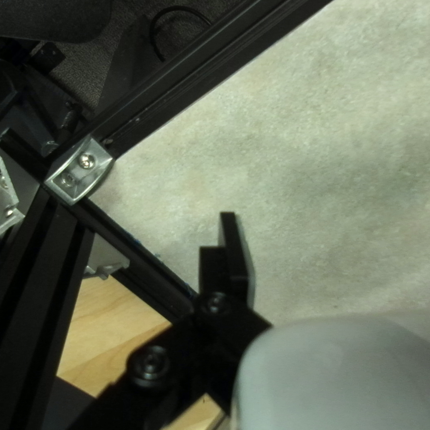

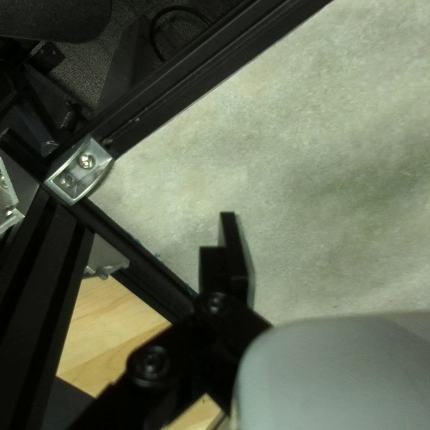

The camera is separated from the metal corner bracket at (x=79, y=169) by 22.6 cm.
